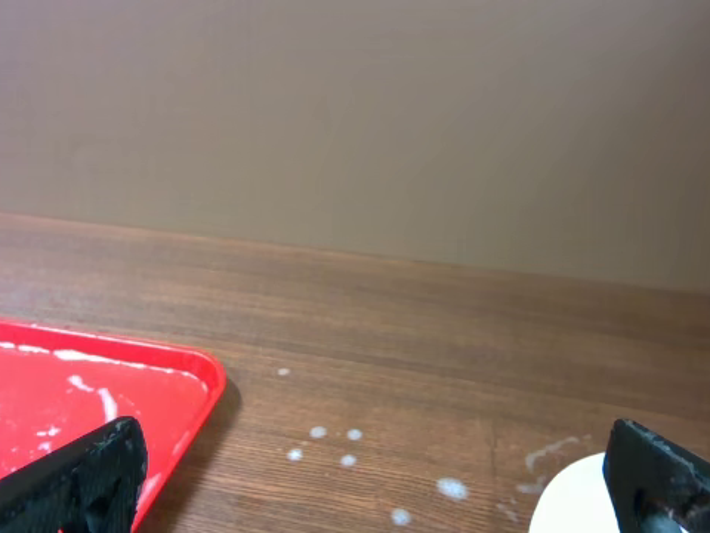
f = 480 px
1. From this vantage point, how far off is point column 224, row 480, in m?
About 0.306m.
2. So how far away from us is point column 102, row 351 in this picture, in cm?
Estimated at 40.5cm.
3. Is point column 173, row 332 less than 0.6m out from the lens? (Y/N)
Y.
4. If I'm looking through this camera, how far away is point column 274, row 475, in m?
I'd say 0.312m.
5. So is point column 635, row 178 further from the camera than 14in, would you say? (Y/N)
Y.
